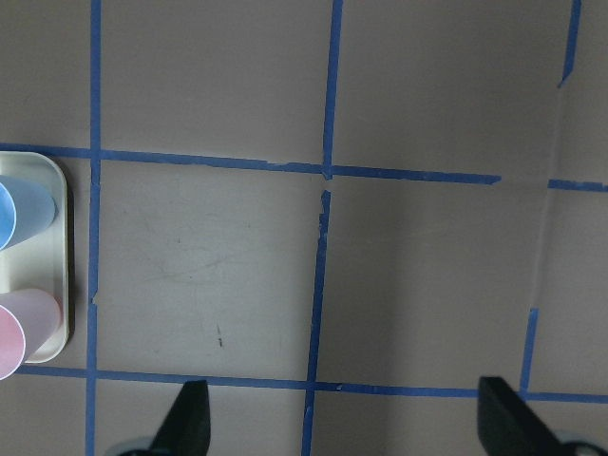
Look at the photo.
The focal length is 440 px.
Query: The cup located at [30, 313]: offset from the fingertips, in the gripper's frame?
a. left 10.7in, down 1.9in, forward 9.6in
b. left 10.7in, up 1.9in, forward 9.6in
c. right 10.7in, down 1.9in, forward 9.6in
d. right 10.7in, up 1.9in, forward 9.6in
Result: a
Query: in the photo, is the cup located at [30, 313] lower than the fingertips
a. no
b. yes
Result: a
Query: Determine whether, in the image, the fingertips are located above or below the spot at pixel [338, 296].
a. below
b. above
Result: a
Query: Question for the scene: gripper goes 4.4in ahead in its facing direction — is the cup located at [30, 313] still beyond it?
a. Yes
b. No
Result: a
